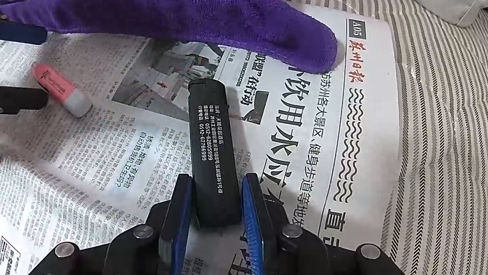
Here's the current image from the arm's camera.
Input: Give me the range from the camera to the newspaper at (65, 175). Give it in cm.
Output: 13.3 cm
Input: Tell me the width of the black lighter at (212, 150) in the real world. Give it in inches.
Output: 0.8 in
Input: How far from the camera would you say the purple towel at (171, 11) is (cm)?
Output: 16.1 cm
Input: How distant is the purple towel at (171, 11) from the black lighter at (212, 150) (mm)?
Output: 98 mm
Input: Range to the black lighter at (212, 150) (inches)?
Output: 4.9 in
